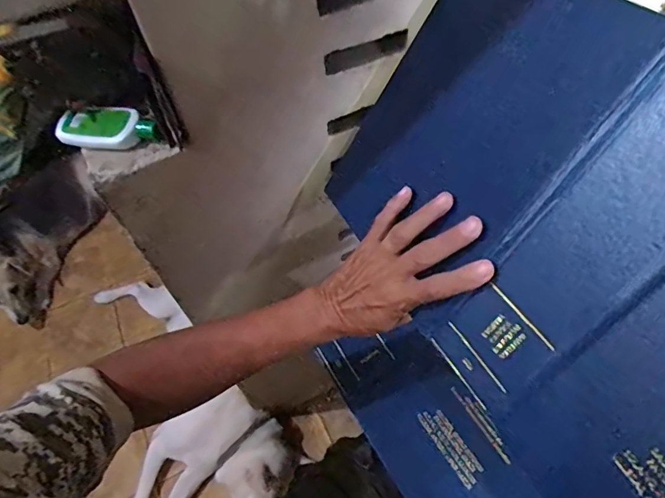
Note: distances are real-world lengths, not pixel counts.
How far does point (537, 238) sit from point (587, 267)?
0.132ft

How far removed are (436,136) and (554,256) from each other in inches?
6.43

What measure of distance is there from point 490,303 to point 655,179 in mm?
139

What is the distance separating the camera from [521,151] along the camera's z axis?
0.366 metres

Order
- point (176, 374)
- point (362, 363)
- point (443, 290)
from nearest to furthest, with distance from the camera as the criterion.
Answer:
1. point (443, 290)
2. point (176, 374)
3. point (362, 363)

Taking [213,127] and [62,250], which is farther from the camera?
[62,250]

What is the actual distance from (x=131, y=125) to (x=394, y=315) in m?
0.309

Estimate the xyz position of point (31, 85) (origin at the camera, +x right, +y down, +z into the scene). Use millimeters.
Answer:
(-803, -436, 1264)

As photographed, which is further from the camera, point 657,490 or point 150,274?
point 150,274

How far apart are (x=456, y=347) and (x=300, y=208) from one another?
30.1cm

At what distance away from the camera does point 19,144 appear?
1.495 metres

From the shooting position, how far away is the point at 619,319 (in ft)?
0.992

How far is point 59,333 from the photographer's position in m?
1.431

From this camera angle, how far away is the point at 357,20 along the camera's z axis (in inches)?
17.52

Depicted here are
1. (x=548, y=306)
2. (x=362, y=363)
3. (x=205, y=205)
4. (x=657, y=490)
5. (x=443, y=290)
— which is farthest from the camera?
(x=362, y=363)

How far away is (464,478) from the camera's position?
1.710ft

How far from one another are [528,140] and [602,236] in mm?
94

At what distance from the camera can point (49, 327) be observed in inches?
55.57

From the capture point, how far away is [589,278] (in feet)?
1.045

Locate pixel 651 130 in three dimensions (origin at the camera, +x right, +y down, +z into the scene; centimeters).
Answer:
(20.0, -7.5, 29.7)

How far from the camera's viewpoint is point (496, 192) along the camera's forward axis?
379 mm

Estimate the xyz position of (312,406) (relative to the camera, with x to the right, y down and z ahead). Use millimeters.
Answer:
(-49, 389, 1171)
